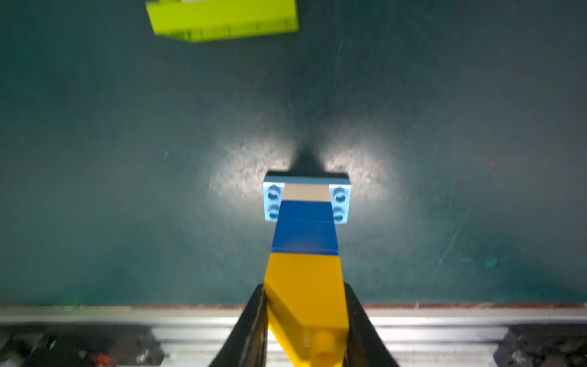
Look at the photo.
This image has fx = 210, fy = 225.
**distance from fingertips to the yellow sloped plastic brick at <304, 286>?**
About 1.4 cm.

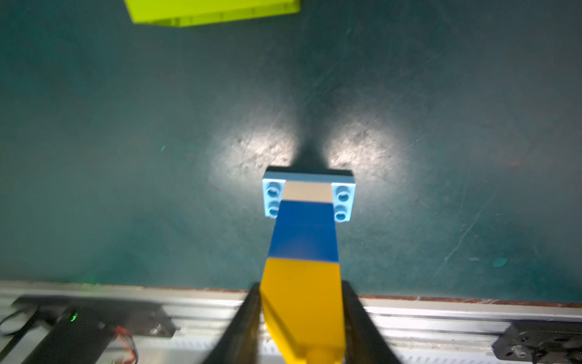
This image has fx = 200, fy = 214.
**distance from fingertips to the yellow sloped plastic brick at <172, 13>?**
About 12.0 cm.

